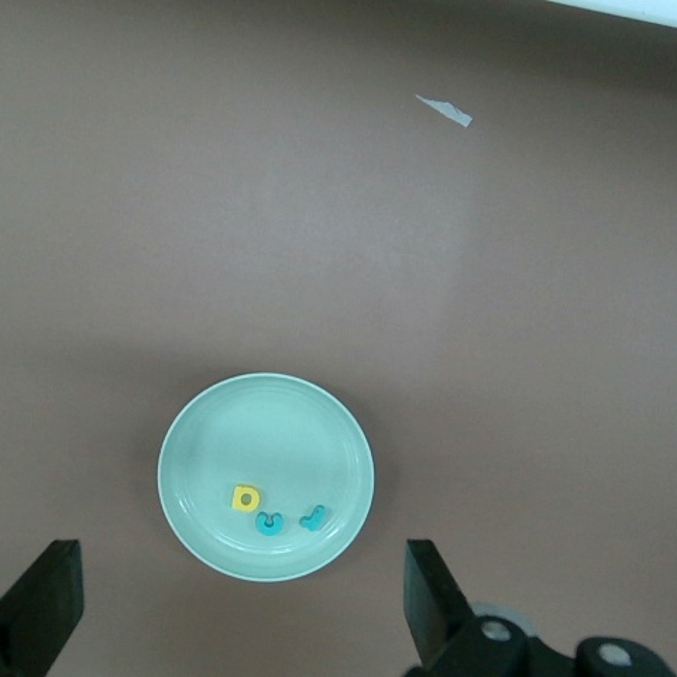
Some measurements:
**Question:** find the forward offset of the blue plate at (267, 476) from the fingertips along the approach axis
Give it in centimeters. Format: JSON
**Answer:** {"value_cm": 35}

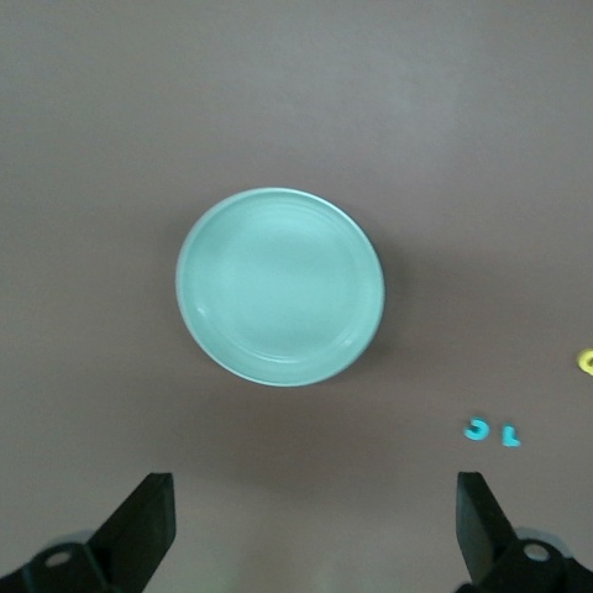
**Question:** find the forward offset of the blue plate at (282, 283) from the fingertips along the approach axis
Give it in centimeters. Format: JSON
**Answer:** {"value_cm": 32}

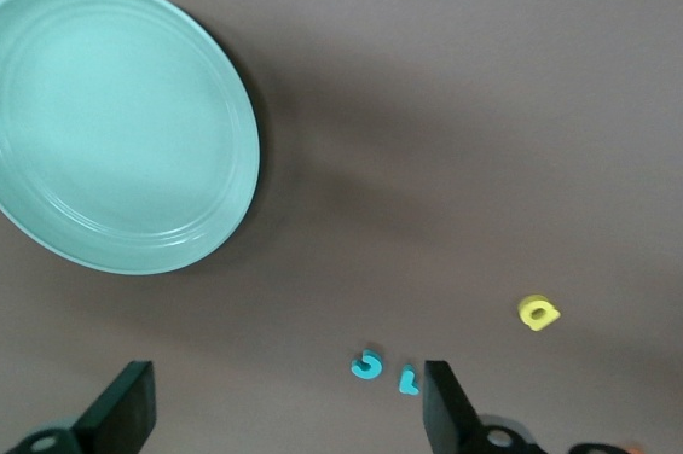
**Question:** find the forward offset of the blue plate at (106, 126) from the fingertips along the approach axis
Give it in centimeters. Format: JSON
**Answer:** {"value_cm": 16}

